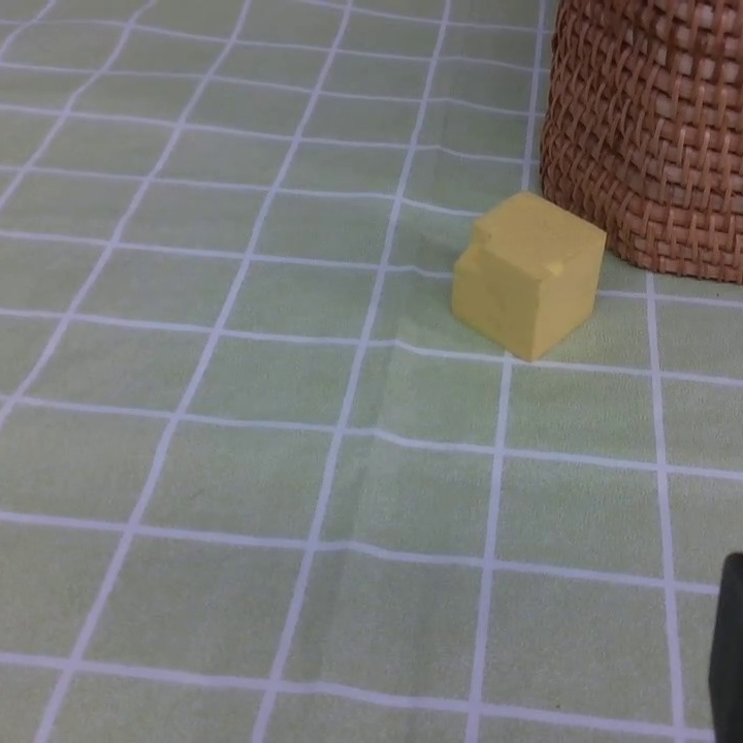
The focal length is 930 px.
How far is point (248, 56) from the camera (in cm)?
43.7
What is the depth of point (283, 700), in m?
0.218
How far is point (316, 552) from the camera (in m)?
0.247
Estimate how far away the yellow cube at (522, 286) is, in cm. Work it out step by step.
Physical span ≈ 4.7 cm
Edges: (494, 341), (563, 210)
Span in pixels = √((563 - 494)² + (341 - 210)²) = 148 px
Depth = focal length × physical span / span in pixels = 930 × 4.7 / 148 = 29.5 cm
